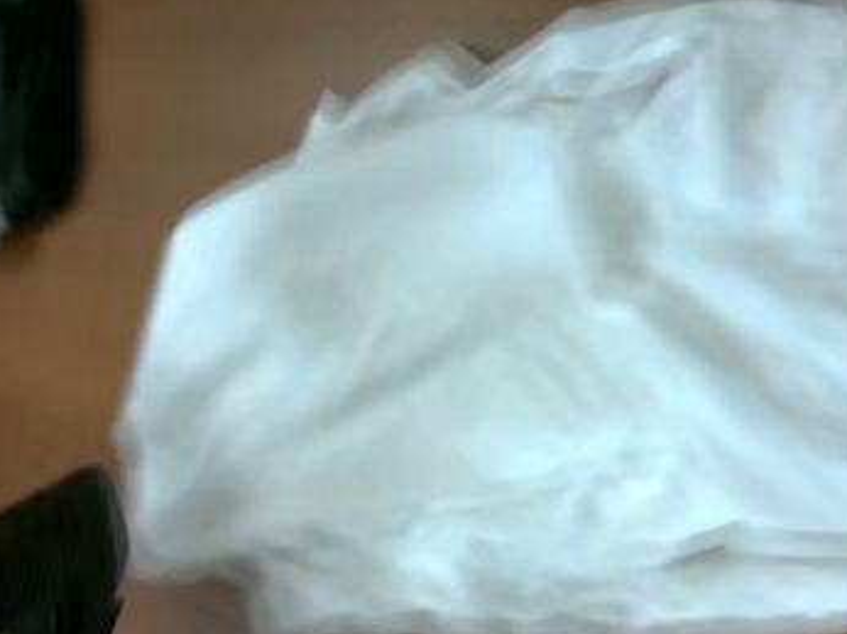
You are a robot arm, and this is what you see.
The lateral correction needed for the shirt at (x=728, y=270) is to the right.
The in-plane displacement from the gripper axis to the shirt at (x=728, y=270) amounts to 7.8 cm right and 7.4 cm down.
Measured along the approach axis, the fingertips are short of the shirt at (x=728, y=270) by 19.8 cm.
